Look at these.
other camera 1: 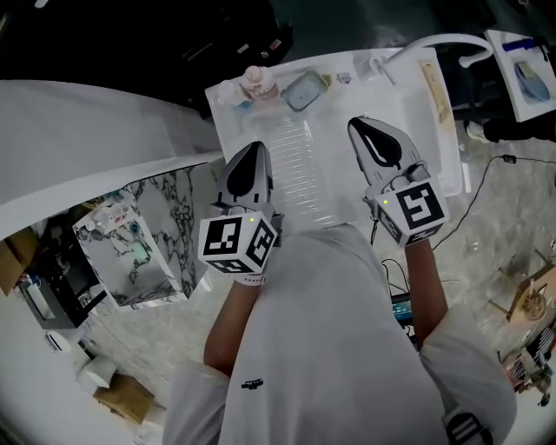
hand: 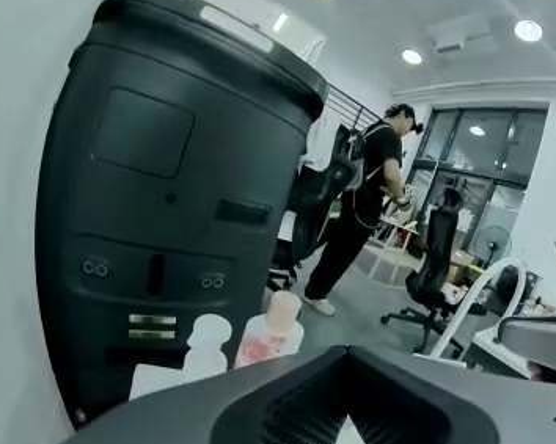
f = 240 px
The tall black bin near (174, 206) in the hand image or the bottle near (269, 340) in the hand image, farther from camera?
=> tall black bin
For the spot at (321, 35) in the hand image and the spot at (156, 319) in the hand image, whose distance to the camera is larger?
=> spot at (321, 35) in the hand image
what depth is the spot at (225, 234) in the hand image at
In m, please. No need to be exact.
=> 0.5
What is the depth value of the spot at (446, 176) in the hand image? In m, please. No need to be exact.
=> 4.6
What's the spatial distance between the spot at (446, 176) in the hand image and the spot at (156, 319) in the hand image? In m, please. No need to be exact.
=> 6.0
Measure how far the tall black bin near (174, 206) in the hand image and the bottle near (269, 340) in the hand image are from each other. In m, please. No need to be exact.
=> 0.3
